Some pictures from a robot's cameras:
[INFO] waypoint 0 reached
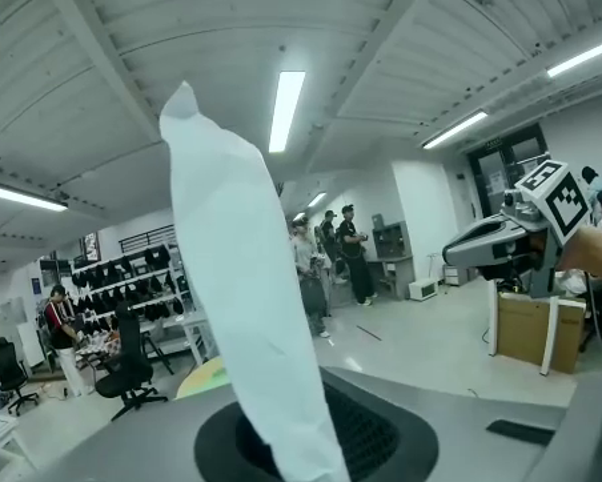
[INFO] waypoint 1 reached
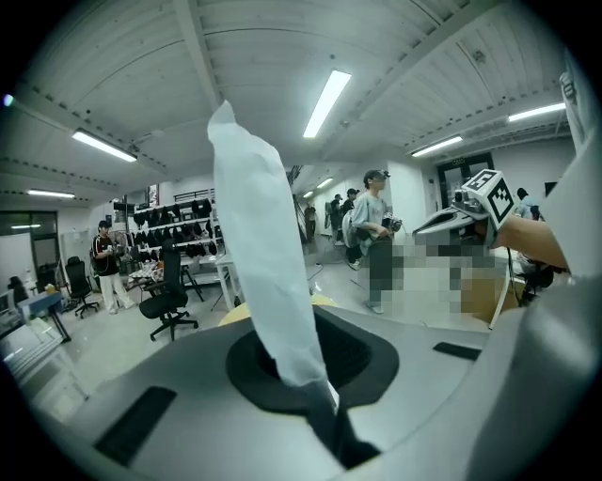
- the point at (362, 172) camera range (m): 3.6
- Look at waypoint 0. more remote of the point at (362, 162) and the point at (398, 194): point at (362, 162)
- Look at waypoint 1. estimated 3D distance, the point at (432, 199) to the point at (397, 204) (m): 1.8
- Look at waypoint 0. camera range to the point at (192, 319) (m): 1.9
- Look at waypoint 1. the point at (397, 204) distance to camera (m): 2.9
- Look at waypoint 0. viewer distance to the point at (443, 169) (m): 3.7
